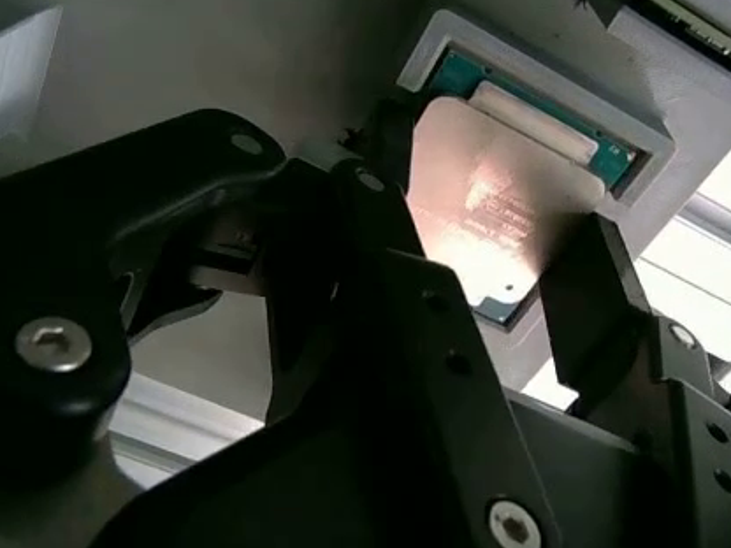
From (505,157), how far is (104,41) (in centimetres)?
8.8

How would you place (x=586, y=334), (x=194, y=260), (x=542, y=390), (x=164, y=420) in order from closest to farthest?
(x=194, y=260) → (x=586, y=334) → (x=542, y=390) → (x=164, y=420)

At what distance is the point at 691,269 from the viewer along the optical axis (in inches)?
6.91

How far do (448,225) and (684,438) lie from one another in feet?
0.241

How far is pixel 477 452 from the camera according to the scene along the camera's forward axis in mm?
69

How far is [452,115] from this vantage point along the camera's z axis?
0.135 meters

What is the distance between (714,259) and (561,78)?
75mm

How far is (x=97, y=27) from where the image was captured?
149 millimetres

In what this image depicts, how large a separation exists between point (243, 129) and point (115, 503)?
2.42 inches

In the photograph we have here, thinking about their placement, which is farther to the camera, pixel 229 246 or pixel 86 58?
pixel 86 58

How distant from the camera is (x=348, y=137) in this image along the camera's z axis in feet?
0.489

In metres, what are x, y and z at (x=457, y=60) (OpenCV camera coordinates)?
(0.018, -0.041, 0.132)

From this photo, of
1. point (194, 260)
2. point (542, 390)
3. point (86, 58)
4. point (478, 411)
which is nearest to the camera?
point (478, 411)

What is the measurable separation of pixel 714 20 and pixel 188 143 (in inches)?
3.49

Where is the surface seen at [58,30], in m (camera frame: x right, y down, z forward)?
(-0.064, -0.051, 0.151)

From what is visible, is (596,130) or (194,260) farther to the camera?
(596,130)

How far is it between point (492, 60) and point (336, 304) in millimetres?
64

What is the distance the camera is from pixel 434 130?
0.448ft

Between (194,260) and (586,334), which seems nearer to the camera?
(194,260)

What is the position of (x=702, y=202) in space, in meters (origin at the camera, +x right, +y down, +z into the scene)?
(0.083, -0.017, 0.164)

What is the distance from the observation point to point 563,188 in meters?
0.142

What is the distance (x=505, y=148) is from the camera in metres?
0.137

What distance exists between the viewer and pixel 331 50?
146mm
